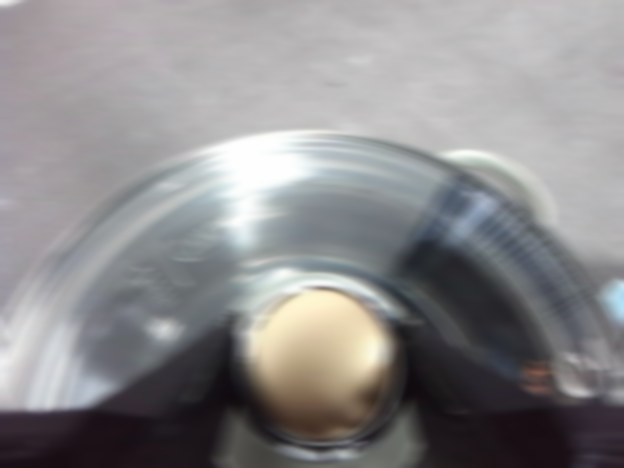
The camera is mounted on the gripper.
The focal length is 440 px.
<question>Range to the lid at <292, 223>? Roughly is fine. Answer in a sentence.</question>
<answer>The z-distance from the camera to the lid at <292, 223> is 22 cm.</answer>
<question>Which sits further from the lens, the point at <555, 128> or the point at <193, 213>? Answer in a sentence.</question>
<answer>Between the point at <555, 128> and the point at <193, 213>, the one that lies farther from the camera is the point at <555, 128>.</answer>
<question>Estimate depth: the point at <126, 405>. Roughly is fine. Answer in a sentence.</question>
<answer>From where the picture was taken, the point at <126, 405> is about 8 cm away.</answer>
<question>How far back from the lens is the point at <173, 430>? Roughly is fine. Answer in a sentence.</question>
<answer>Looking through the camera, the point at <173, 430> is about 9 cm away.</answer>
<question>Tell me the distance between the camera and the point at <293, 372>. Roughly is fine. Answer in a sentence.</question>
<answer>The camera's distance to the point at <293, 372> comes out to 10 cm.</answer>
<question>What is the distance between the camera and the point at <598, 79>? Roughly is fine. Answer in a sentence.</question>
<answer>The z-distance from the camera to the point at <598, 79> is 43 cm.</answer>
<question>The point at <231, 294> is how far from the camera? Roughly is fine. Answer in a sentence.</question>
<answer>Seen from the camera, the point at <231, 294> lies at a depth of 22 cm.</answer>
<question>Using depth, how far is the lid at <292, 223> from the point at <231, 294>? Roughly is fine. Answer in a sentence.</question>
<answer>distance from the lid at <292, 223> to the point at <231, 294> is roughly 5 cm</answer>
